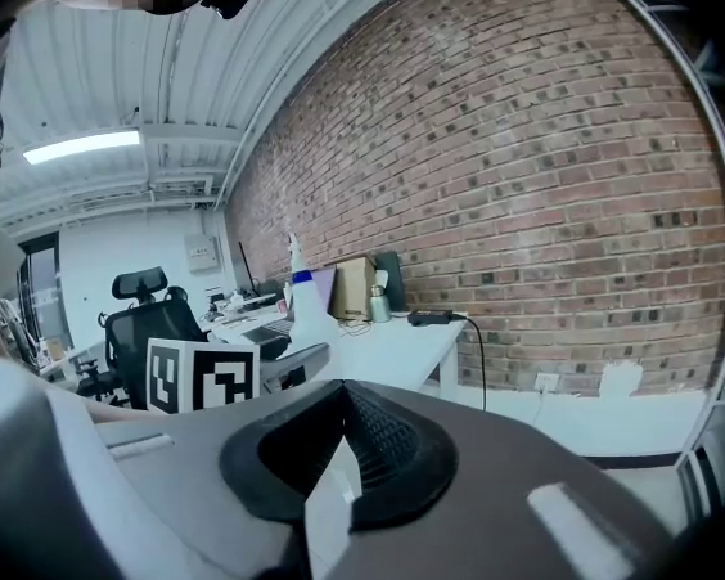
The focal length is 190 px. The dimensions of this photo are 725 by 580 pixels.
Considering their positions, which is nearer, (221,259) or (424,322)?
(424,322)

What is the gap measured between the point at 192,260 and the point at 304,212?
2.57m

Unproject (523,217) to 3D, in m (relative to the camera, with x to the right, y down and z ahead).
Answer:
(0.540, -0.229, 0.529)

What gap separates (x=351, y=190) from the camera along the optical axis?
961 mm

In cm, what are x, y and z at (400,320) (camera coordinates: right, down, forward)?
(13.6, 11.1, 69.4)

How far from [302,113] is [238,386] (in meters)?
1.65

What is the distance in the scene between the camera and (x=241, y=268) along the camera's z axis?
101.92 inches

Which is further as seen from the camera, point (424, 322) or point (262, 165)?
point (262, 165)

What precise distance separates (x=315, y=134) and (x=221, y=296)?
8.565 ft

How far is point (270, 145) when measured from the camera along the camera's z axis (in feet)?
4.60

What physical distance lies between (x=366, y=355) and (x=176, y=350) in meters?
0.44

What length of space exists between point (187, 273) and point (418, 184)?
3.46 meters

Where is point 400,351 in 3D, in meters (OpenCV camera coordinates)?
(0.096, 0.155, 0.479)

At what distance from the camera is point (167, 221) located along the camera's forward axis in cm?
217.3

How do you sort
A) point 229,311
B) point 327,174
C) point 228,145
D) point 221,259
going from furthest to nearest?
1. point 221,259
2. point 228,145
3. point 229,311
4. point 327,174

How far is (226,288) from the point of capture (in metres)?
2.86

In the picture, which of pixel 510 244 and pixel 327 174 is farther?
pixel 327 174

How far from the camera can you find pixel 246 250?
2.29 metres

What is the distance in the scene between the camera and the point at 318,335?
0.28 m

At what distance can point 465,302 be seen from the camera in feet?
2.39

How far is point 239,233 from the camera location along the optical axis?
2.36 meters

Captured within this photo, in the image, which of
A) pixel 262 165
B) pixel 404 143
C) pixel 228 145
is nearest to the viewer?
pixel 404 143

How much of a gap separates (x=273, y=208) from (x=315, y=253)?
2.435 ft
